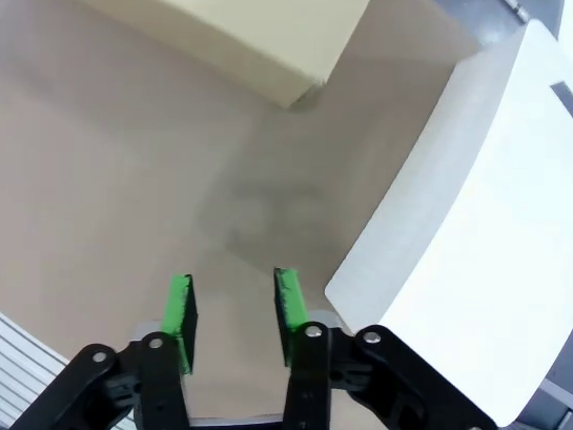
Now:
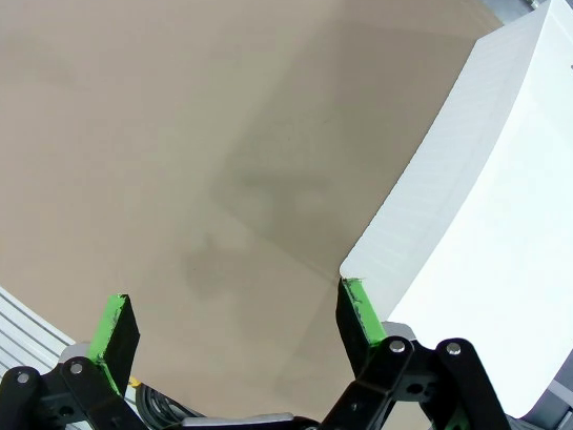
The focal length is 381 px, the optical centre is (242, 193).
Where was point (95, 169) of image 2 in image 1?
[89, 200]
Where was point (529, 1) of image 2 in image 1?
[515, 9]
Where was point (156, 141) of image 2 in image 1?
[146, 172]
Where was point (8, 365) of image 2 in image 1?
[9, 384]
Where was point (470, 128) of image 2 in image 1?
[448, 152]
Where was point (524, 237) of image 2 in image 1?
[501, 255]
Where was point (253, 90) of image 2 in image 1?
[239, 121]
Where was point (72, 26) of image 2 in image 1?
[63, 60]
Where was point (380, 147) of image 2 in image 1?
[362, 171]
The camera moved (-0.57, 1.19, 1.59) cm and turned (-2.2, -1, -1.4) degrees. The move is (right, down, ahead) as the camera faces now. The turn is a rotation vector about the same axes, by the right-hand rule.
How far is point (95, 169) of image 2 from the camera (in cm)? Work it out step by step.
Match in image 1: (89, 200)
Lens distortion: too large to triangulate
Depth: about 34.8 cm
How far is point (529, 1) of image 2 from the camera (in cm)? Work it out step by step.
Match in image 1: (515, 9)
Lens distortion: too large to triangulate
Depth: about 122.6 cm
